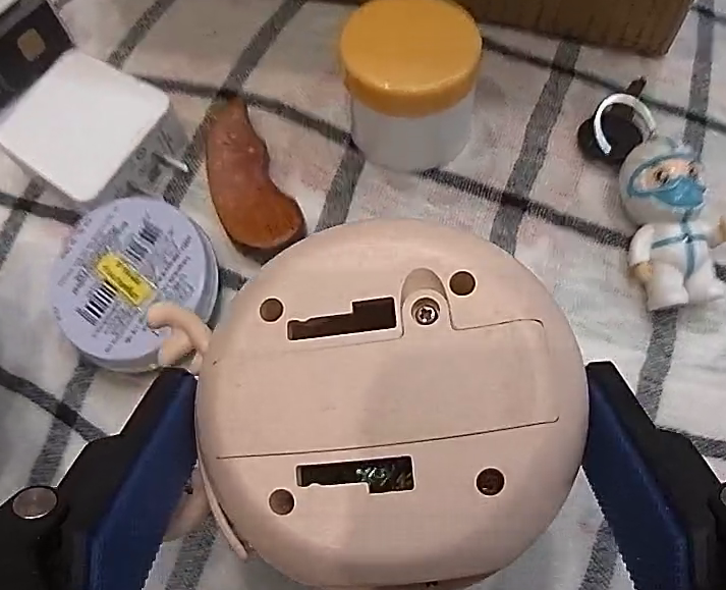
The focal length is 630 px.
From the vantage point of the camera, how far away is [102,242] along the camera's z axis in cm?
16.8

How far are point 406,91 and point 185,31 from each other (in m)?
0.112

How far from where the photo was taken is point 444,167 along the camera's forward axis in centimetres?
19.2

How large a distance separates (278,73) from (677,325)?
15.6 cm

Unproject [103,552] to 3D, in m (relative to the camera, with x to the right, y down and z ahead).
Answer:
(-0.033, 0.034, 0.071)

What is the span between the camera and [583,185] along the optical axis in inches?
7.36

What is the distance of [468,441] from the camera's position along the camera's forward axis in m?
0.095

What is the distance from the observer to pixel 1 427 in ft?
0.554

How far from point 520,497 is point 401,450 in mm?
20

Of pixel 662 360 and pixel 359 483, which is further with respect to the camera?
pixel 662 360

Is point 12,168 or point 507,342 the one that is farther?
point 12,168

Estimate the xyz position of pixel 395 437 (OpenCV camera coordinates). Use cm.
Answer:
(0.5, 2.2, 9.6)

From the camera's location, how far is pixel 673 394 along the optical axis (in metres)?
0.163

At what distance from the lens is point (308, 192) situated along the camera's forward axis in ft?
0.627

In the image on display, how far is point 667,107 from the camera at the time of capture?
0.196 metres

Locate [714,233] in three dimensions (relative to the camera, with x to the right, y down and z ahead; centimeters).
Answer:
(10.3, -1.5, 16.3)

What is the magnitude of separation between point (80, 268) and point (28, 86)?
0.102m

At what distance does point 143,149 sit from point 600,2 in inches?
6.13

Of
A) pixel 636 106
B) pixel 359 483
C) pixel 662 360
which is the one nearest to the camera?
pixel 359 483

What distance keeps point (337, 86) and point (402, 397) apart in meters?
0.138

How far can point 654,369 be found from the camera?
0.544 feet

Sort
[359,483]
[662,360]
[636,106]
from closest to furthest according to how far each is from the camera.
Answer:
[359,483] < [662,360] < [636,106]

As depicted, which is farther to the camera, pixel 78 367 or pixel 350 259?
pixel 78 367
